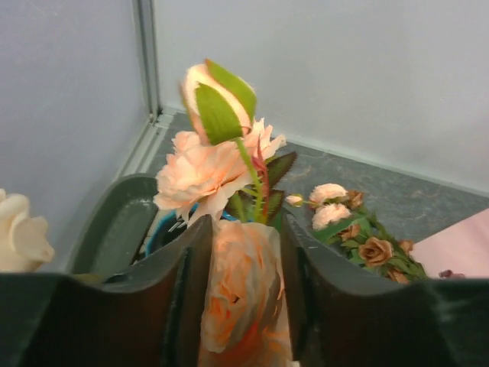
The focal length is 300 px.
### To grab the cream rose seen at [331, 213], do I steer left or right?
right

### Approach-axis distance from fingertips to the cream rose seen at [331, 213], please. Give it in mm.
237 millimeters

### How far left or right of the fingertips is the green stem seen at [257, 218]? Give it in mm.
6 millimeters to the right

